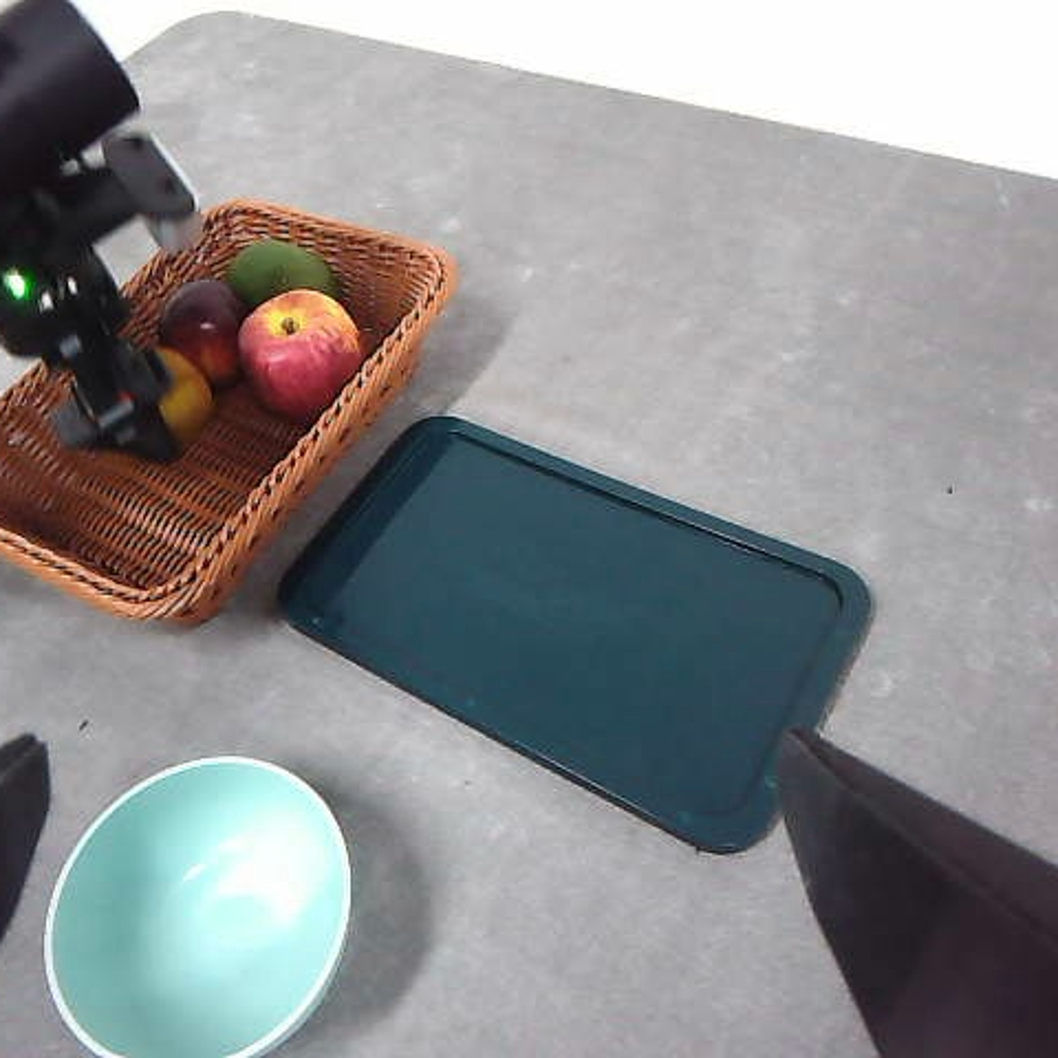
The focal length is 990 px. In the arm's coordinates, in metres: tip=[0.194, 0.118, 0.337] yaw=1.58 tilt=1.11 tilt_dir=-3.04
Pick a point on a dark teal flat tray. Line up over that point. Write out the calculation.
Dark teal flat tray: pixel (574, 618)
Spot straight below the gripper: below the picture
Gap right in the picture: about 0.028 m
Gap up in the picture: about 0.237 m
Picture right, in the arm's axes = (cos(yaw), sin(yaw)) = (cos(1.58), sin(1.58)) = (-0.009, 1.000)
Picture up, in the arm's axes = (-sin(yaw), cos(yaw)) = (-1.000, -0.009)
Move = gap right * picture right + gap up * picture up = 0.028 * (-0.009, 1.000) + 0.237 * (-1.000, -0.009) = (-0.237, 0.026) m
Goal = tip + move = (0.194, 0.118) + (-0.237, 0.026) = (-0.043, 0.144) m
Distance to move = sqrt((-0.237)^2 + 0.026^2) = 0.238 m
Lined up before the move (within 0.02 m)? 0.238 >= 0.02, so no
